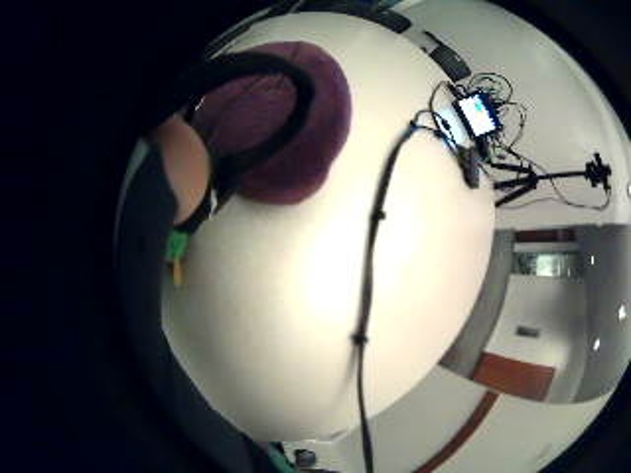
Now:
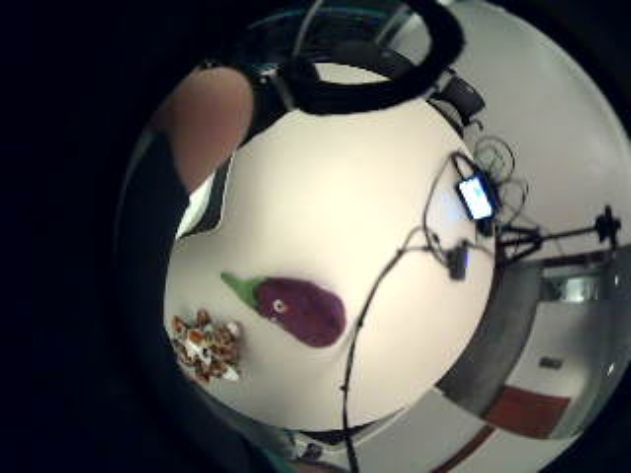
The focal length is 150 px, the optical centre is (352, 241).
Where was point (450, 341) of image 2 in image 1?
[471, 274]
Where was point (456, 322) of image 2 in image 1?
[475, 246]
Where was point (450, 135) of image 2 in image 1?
[442, 74]
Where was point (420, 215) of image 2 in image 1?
[427, 102]
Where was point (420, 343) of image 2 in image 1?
[448, 266]
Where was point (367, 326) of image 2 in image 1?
[381, 206]
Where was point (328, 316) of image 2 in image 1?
[313, 108]
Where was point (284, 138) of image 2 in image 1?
out of view
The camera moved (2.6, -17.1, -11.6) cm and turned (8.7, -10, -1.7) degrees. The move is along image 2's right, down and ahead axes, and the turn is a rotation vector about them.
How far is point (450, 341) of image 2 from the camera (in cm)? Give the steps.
Match in image 1: (471, 274)
Lens distortion: too large to triangulate
Estimated depth ≈ 32.6 cm
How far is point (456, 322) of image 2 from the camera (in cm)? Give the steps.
Match in image 1: (475, 246)
Lens distortion: too large to triangulate
Estimated depth ≈ 33.3 cm
